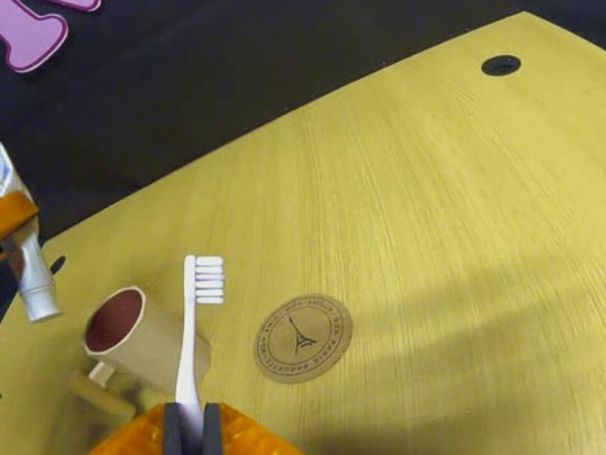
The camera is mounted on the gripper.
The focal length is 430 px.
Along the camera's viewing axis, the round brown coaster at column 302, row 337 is 33.9 cm out.
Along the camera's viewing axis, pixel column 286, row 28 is 52.3 cm out.
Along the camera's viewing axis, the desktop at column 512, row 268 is 28.8 cm out.
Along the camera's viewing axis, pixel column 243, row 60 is 55.5 cm out.
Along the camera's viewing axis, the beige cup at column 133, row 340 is 29.2 cm out.
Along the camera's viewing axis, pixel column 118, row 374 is 41.6 cm out.
